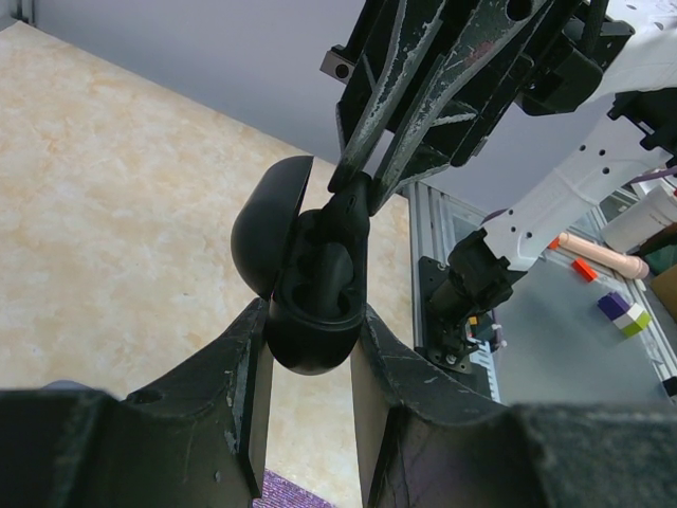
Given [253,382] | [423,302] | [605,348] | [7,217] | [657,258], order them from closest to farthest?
[253,382] < [7,217] < [423,302] < [605,348] < [657,258]

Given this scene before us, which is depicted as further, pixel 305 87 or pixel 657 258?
pixel 657 258

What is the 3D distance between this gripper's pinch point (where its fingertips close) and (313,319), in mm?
41

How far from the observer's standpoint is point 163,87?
737mm

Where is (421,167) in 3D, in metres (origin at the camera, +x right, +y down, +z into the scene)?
(0.033, -0.034, 0.184)

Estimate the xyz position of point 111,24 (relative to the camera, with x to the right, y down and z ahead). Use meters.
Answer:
(-0.380, -0.383, 0.735)

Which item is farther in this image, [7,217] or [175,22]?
[175,22]

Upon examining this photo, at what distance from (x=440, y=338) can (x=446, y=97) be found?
0.53 m

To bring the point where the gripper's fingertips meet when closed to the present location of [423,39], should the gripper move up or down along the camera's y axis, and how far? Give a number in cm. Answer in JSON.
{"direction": "up", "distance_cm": 8.6}

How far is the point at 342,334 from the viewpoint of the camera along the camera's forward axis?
110mm

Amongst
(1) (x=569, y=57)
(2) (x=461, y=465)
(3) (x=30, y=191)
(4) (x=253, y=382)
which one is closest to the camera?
(2) (x=461, y=465)

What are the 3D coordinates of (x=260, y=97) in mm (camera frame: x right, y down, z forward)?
(-140, -279, 810)

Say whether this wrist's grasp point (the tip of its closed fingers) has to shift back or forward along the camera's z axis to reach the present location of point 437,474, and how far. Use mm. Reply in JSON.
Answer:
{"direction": "back", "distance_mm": 95}

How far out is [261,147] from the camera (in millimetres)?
753

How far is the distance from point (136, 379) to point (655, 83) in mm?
505

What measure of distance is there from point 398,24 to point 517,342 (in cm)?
67.3

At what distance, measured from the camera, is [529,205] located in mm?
542

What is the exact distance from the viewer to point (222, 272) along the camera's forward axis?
0.56 metres

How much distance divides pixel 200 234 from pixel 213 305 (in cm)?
10.7

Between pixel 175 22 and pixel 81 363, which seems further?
pixel 175 22

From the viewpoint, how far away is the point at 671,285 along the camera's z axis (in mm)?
1089

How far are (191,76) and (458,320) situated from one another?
0.60 meters

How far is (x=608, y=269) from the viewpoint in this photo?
103.3 centimetres

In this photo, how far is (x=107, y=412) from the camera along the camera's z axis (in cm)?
3.4

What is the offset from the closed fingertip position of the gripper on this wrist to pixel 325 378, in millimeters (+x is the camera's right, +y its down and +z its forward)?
(-7, 124, 380)

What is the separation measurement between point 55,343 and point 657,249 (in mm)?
1207

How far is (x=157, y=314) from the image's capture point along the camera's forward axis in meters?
0.48
